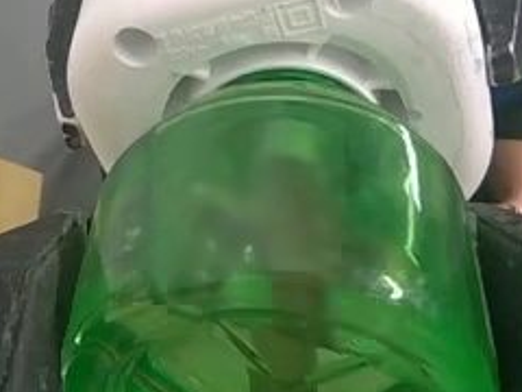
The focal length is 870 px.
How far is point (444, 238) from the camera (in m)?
0.085
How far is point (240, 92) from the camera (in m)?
0.090
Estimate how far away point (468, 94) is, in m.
0.106
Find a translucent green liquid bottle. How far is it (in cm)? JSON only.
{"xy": [277, 351], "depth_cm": 8.0}
